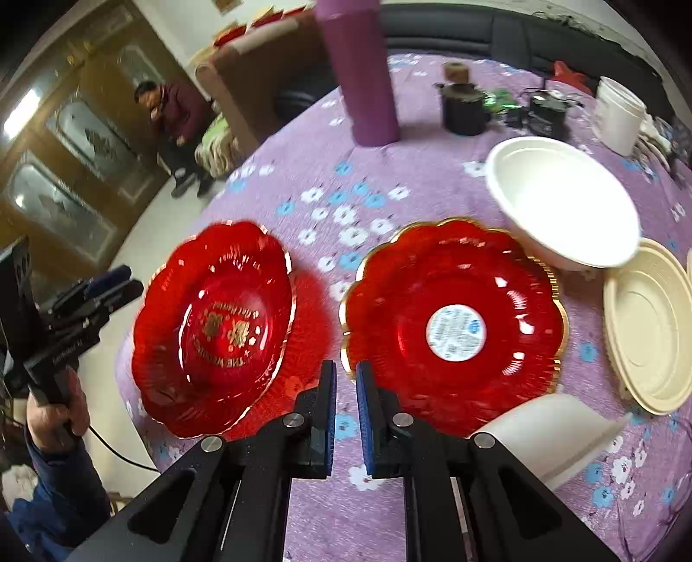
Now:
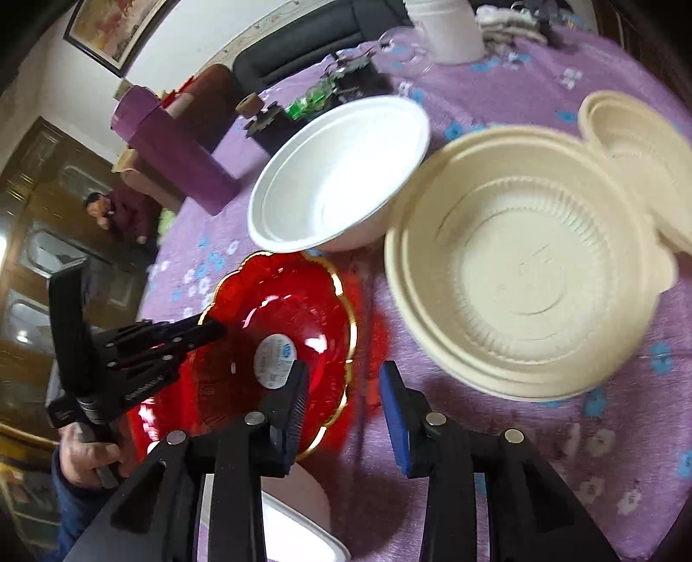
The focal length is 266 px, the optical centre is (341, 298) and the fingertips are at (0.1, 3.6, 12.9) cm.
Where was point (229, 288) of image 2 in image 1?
[421, 238]
